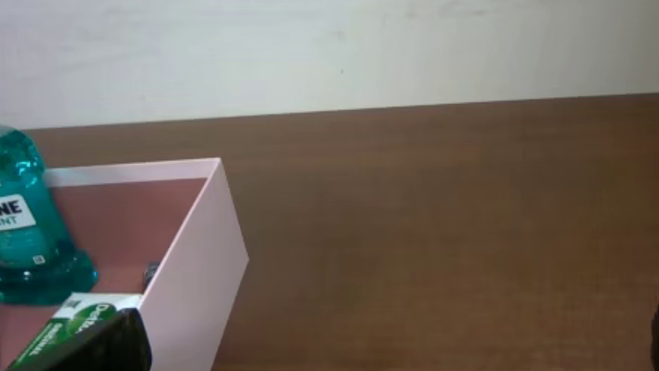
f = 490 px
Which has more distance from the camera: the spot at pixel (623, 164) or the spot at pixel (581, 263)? The spot at pixel (623, 164).
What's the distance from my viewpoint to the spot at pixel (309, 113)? 64.1 centimeters.
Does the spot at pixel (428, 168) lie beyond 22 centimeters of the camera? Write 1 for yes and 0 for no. 1
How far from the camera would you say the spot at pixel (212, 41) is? 61.2 centimeters.
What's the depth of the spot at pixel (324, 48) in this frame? 59.8 centimeters.
